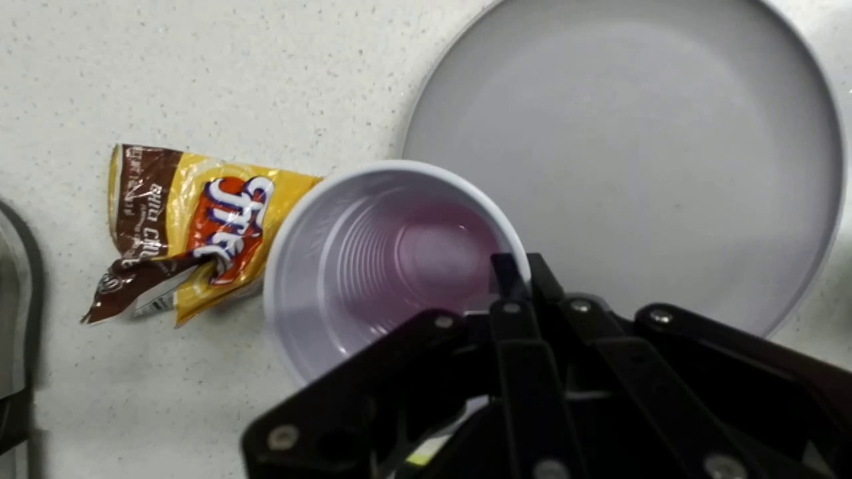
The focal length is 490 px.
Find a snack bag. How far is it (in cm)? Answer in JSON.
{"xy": [200, 208], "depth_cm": 29.1}
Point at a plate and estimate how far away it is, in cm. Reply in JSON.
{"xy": [631, 115], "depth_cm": 29.8}
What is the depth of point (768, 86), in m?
0.291
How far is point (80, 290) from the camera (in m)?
0.328
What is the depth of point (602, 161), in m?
0.302
